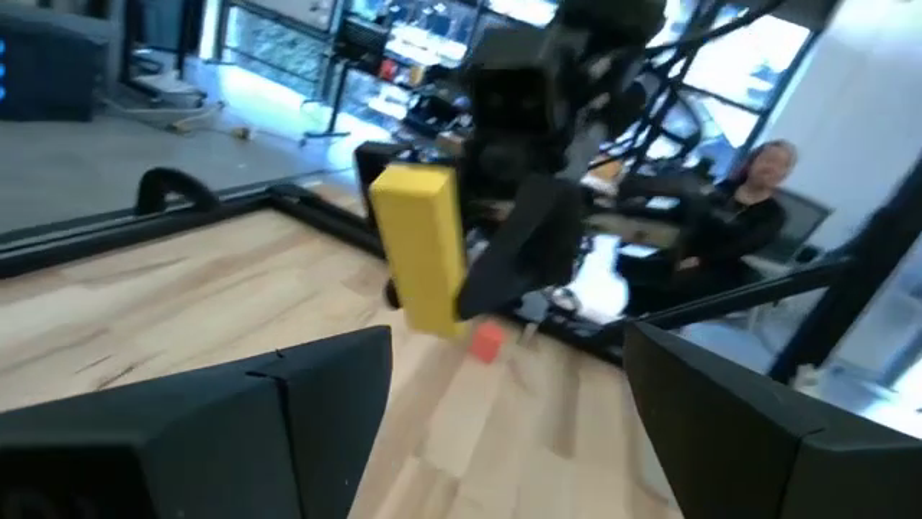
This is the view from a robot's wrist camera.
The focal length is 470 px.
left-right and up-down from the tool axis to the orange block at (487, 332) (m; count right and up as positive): 0.014, -0.203
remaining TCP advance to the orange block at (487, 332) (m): 0.384
